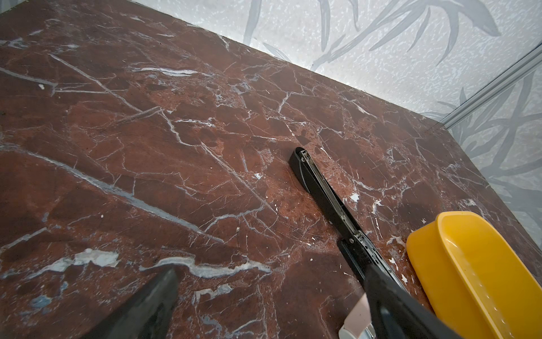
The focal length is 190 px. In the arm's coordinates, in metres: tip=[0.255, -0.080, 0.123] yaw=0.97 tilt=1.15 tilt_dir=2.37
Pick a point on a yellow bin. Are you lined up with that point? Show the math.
Yellow bin: at (482, 290)
Spot straight below the gripper: (223, 301)
Offset right in the picture ≈ 0.428 m
Offset up in the picture ≈ 0.023 m
Picture right, in the arm's axes = (cos(yaw), sin(yaw)) = (cos(0.97), sin(0.97)) = (0.565, 0.825)
Picture up, in the arm's axes = (-sin(yaw), cos(yaw)) = (-0.825, 0.565)
Move = offset right * picture right + offset up * picture up = 0.428 * (0.565, 0.825) + 0.023 * (-0.825, 0.565) = (0.223, 0.366) m
Goal = tip + move = (0.255, -0.080) + (0.223, 0.366) = (0.478, 0.286) m
Length of the move = sqrt(0.223^2 + 0.366^2) = 0.429 m
Lined up (within 0.02 m)? 0.429 >= 0.02, so no
